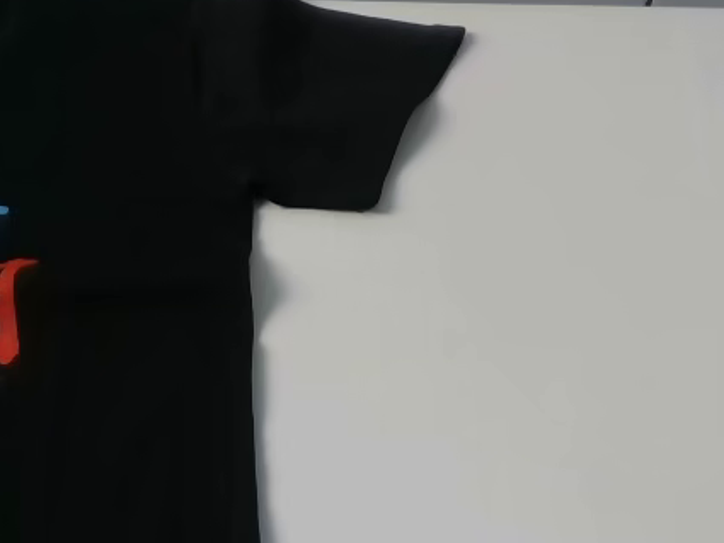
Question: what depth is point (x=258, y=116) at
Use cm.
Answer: The depth is 58.8 centimeters.

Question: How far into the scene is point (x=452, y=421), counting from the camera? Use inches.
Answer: Estimated at 17.5 inches.

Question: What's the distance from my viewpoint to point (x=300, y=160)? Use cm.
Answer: Around 56.2 centimeters.

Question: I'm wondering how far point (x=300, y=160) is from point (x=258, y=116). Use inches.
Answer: About 1.8 inches, straight-line.

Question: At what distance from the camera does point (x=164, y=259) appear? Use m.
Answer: 0.511 meters from the camera.

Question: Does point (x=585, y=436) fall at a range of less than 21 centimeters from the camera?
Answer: no

